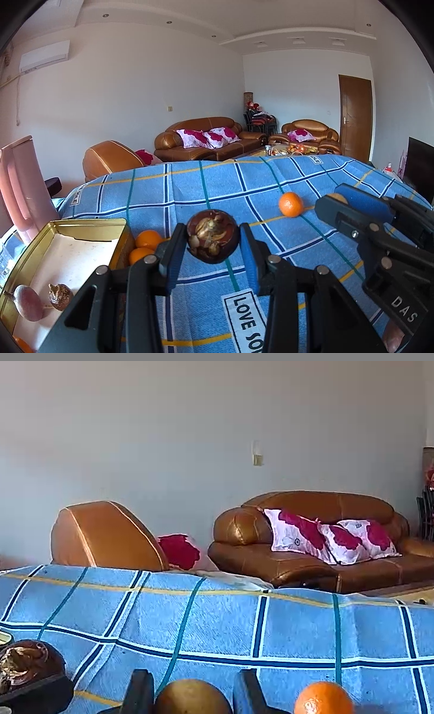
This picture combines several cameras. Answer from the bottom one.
Roughly how far is the point at (376, 493) from the point at (45, 554) in the actual scene? No need to be exact. Say it as you would aloud.
Three hundred nineteen centimetres.
So how far away from us is the point at (375, 474) in this picture? No need to be exact. Say it as you would aloud.
Three hundred fifty-eight centimetres.
Where along the depth axis is the point at (224, 541), counting from the camera? No need to be exact. Say it as you would aloud.
Two hundred sixty-eight centimetres.
How far away does the point at (376, 493) sit from the point where this was shot? No need to be exact. Say it as you would aloud.
Three hundred sixty centimetres.
Compare the depth of the point at (34, 505) and the point at (117, 626). Which is farther?
The point at (34, 505).
How far away does the point at (45, 554) sit from the point where this was shot? No need to be exact. Say it as you would aloud.
Two hundred thirty-seven centimetres.
I want to know how far the point at (198, 601) is from the camera. No need to be exact. Say it as you would aloud.
Thirty-eight centimetres.
Based on this photo, what's the distance between the point at (34, 505) and the point at (375, 474)? No need to be exact. Say it as you would aloud.
Three hundred twenty-three centimetres.
